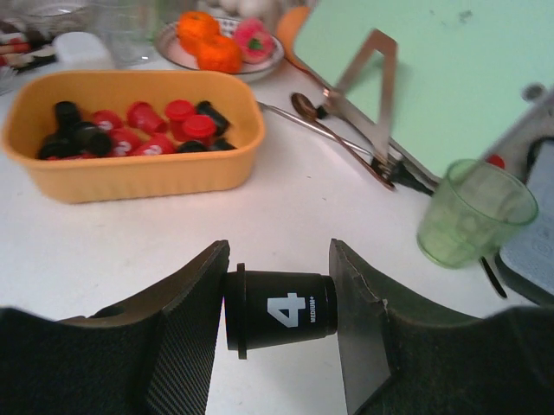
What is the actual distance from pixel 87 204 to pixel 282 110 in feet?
0.93

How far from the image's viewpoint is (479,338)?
40 millimetres

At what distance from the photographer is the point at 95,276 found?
0.29 m

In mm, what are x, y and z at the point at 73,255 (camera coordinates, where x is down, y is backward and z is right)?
(41, -304, -186)

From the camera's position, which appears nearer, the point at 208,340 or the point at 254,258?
the point at 208,340

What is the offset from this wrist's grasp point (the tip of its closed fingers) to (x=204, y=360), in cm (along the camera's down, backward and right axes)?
(2.8, 4.6, -1.7)

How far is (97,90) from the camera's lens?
40.0cm

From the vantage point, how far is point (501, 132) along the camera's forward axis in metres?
0.33

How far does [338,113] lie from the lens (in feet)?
1.65

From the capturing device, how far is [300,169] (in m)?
0.42

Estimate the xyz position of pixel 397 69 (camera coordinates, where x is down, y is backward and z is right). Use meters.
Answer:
(-0.168, -0.405, 0.142)

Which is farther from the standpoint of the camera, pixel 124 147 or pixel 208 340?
pixel 124 147

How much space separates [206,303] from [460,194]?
0.33 metres

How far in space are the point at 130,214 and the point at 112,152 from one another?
0.07 meters

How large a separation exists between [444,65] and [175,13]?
47.1 cm

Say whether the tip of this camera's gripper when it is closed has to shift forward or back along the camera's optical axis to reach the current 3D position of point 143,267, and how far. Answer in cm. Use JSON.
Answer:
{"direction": "forward", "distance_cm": 15.7}

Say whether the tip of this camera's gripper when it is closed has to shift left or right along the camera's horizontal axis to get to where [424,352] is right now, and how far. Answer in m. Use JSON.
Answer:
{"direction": "right", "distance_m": 0.027}

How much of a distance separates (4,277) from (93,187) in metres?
0.10

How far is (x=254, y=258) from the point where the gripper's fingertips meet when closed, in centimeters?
18.3

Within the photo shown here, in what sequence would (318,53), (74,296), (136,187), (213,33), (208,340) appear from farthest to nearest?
(213,33) → (318,53) → (136,187) → (74,296) → (208,340)

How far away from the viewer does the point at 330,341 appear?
0.28m

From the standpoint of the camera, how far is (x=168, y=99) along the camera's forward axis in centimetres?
43.1

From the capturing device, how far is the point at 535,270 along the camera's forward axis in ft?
1.00

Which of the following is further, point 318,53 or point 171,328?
point 318,53

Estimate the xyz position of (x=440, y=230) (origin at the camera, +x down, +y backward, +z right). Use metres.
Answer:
(0.020, -0.320, 0.152)

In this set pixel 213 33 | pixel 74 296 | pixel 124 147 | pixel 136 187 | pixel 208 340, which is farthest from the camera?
pixel 213 33

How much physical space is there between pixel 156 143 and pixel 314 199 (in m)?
0.19
